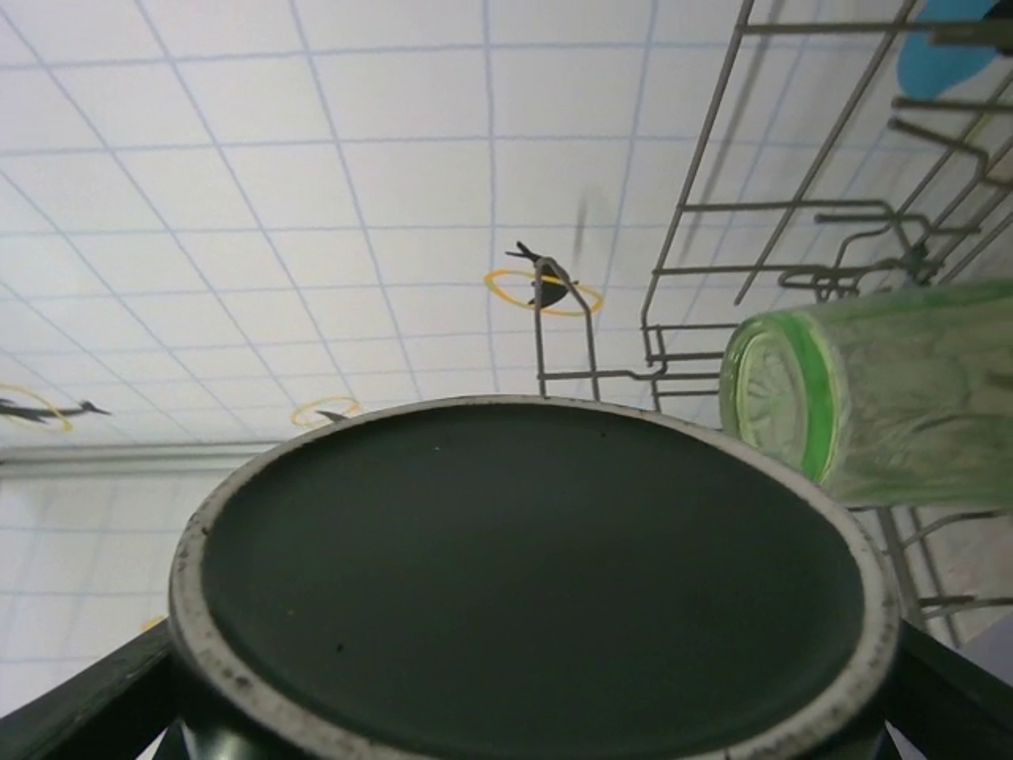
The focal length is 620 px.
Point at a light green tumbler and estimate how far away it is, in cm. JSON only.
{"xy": [880, 395], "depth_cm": 16.9}
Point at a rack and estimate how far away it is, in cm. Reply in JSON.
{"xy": [926, 249], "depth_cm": 34.6}
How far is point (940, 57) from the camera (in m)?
0.33
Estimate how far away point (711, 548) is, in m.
0.08
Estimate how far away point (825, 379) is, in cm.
17.2
